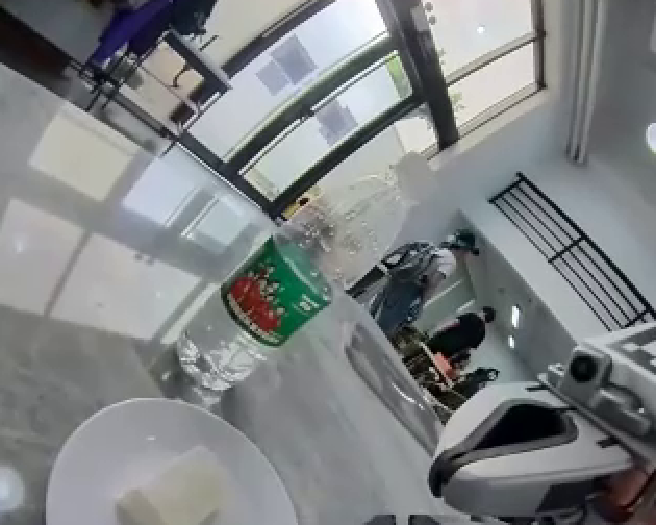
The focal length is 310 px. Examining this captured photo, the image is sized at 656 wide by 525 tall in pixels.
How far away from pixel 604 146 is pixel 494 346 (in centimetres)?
380.2

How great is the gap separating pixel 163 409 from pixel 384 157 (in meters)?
4.440

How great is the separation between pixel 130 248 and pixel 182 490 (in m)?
0.230

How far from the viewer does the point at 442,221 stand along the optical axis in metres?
5.038

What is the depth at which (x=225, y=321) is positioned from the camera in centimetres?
22.9

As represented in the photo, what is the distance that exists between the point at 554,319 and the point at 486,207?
215.1 centimetres

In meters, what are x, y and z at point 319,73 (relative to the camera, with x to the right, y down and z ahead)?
(-0.145, -1.991, 3.339)

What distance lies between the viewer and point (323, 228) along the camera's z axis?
0.220 meters

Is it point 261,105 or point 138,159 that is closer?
point 138,159

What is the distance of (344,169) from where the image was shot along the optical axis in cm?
420.9

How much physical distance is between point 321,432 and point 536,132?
5.637m

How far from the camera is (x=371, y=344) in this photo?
75.4 centimetres

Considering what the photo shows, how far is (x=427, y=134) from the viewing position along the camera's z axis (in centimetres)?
425.0

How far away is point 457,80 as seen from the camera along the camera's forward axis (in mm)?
3834

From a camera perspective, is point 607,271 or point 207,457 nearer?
point 207,457

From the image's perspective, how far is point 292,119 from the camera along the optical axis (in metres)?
3.570

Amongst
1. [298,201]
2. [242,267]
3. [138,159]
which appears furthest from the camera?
[298,201]

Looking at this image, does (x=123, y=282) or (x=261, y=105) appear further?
(x=261, y=105)

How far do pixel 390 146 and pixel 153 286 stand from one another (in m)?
4.330

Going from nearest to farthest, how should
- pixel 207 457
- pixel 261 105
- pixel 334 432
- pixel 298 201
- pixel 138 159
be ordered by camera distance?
pixel 207 457
pixel 334 432
pixel 138 159
pixel 261 105
pixel 298 201

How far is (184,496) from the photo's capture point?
15.4 cm

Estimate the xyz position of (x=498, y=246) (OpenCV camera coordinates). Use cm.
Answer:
(252.1, -34.3, 438.4)

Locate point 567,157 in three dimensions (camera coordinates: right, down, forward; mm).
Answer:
(3850, -2047, 4500)
